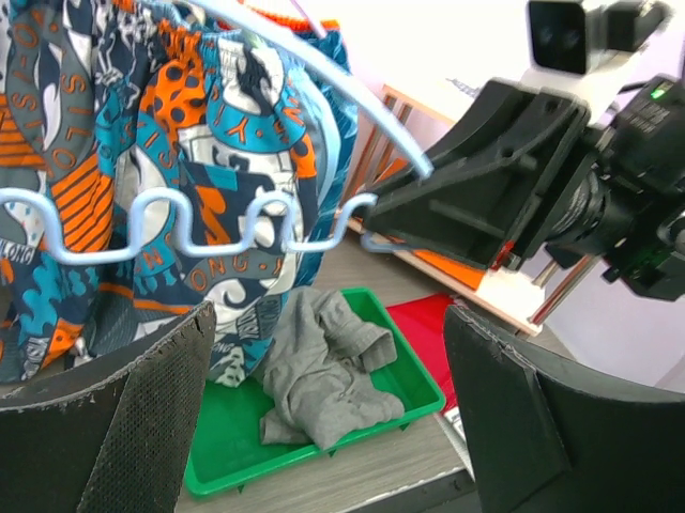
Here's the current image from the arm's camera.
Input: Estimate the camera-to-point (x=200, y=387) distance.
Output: 133mm.
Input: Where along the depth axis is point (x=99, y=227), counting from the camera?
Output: 416mm.
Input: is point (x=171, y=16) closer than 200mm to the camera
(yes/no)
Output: No.
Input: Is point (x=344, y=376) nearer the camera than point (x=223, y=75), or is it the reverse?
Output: Point (x=223, y=75).
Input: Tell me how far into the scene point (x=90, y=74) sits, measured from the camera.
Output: 356mm.
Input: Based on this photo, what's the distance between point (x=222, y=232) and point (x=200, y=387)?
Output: 251mm.
